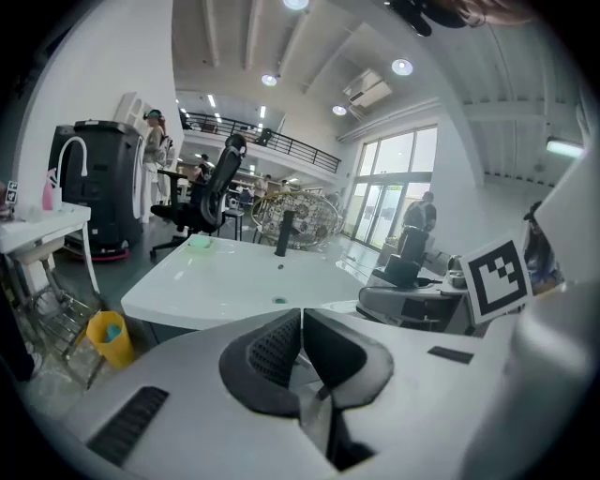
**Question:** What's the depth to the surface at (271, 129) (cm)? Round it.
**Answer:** ~495 cm

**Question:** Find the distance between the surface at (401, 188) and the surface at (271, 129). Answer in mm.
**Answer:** ~5409 mm

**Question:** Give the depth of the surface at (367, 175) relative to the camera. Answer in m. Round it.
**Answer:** ~4.93 m

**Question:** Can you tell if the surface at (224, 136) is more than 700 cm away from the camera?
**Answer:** No

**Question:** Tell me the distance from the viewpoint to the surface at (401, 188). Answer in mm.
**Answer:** ~3699 mm

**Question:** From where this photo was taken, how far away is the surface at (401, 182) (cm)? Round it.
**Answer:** ~367 cm

